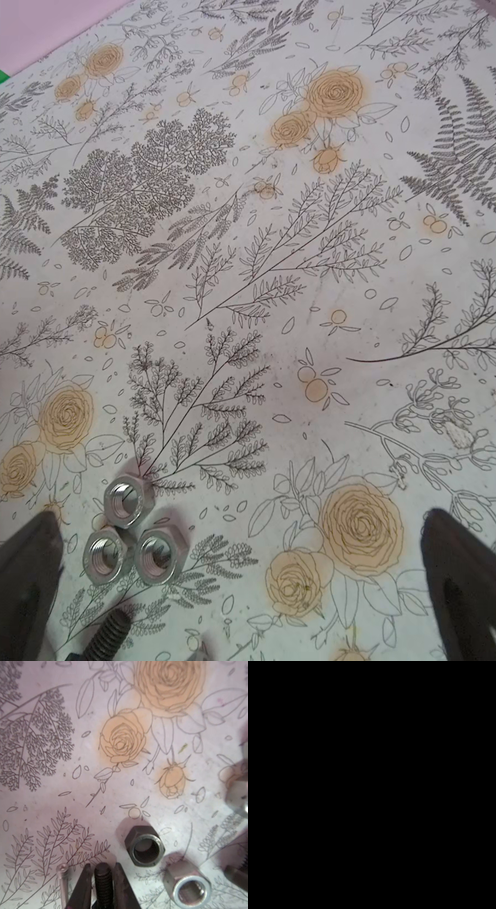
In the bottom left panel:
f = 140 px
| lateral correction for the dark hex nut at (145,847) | right |
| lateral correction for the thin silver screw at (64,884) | left |
